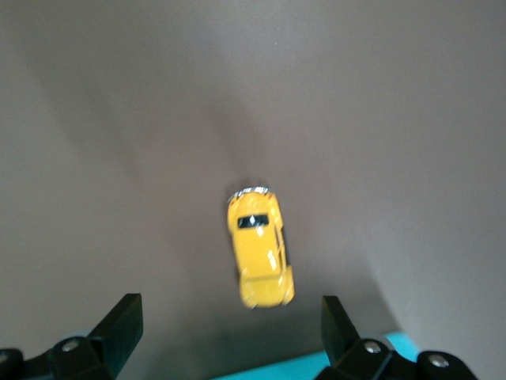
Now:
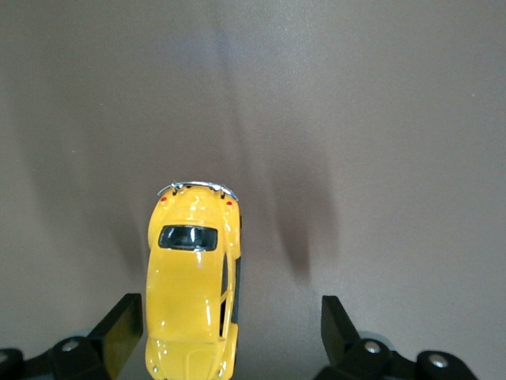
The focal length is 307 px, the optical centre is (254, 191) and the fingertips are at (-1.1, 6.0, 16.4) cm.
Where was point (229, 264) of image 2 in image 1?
[278, 231]
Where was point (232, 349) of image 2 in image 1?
[291, 280]
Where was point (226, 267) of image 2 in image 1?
[276, 233]
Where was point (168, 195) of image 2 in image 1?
[234, 200]
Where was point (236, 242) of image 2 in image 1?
[279, 218]
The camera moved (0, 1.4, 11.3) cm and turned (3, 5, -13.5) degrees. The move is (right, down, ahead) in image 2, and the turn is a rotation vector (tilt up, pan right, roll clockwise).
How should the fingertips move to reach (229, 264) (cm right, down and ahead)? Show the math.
Match in image 1: (278, 231)
Lens distortion: small
With the camera's turn undone = (278, 231) rotated by (-3, -5, 13.5) degrees = (240, 249)
Shift in y = 249 - 264 = -15 px
Pixels from centre = 249 - 191 = 58 px
Depth = (focal length × move down - pixels from centre × move ahead) / shift = (307 × 1.4 - 58 × 11.3) / (-15) = (429.8 - 655.4) / (-15) = -225.6 / (-15) = 15.0 cm
Right of the camera = (x - centre x) × depth / focal length = (229 - 254) × 15.0 / 307 = -1.2 cm
Down from the camera = (y - centre y) × depth / focal length = (264 - 191) × 15.0 / 307 = 3.6 cm
Offset = (right, down, depth) - fingertips = (-1.2, 3.6, 15.0) - (-1.1, 6.0, 16.4) = (-0.1, -2.4, -1.4) cm
Would the fingertips close on that exact spot? no
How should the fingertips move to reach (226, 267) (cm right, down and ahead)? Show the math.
Match in image 1: (276, 233)
Lens distortion: small
With the camera's turn undone = (276, 233) rotated by (-3, -5, 13.5) degrees = (237, 250)
Shift in y = 250 - 267 = -17 px
Pixels from centre = 250 - 191 = 59 px
Depth = (focal length × move down - pixels from centre × move ahead) / shift = (307 × 1.4 - 59 × 11.3) / (-17) = (429.8 - 666.7) / (-17) = -236.9 / (-17) = 13.9 cm
Right of the camera = (x - centre x) × depth / focal length = (226 - 254) × 13.9 / 307 = -1.3 cm
Down from the camera = (y - centre y) × depth / focal length = (267 - 191) × 13.9 / 307 = 3.4 cm
Offset = (right, down, depth) - fingertips = (-1.3, 3.4, 13.9) - (-1.1, 6.0, 16.4) = (-0.2, -2.6, -2.5) cm
Would the fingertips close on that exact spot? no
